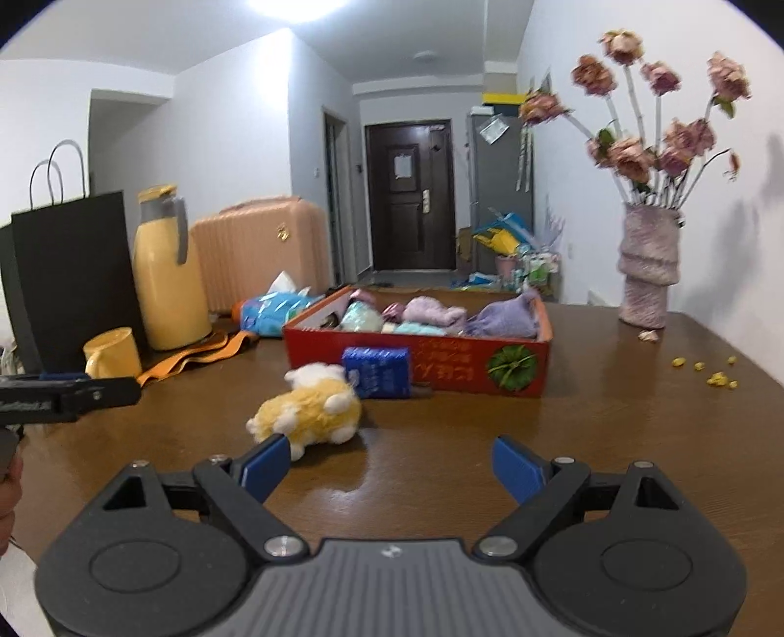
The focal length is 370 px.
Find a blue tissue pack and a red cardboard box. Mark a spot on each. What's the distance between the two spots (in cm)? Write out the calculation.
Blue tissue pack: at (377, 369), depth ≈ 40.1 cm
Red cardboard box: at (441, 362), depth ≈ 41.0 cm
Gap in the image plane ≈ 7.2 cm
Depth gap = 41.0 - 40.1 = 0.9 cm
Distance = sqrt(gap in the image plane^2 + depth gap^2) = sqrt(7.2^2 + 0.9^2) = 7.3 cm
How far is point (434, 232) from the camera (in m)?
4.678
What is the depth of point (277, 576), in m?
0.048
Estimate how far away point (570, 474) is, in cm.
7.8
